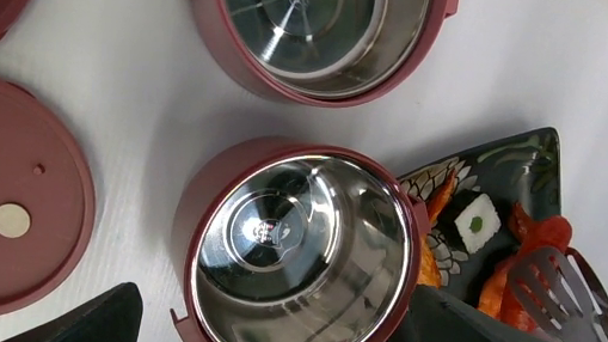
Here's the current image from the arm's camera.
1. Any idea how wide the food at 470,221 is? Report lengths in cm.
4.5
2. Checking: how far is the food at 470,221 from my camera right now? Report lengths in cm.
37.3
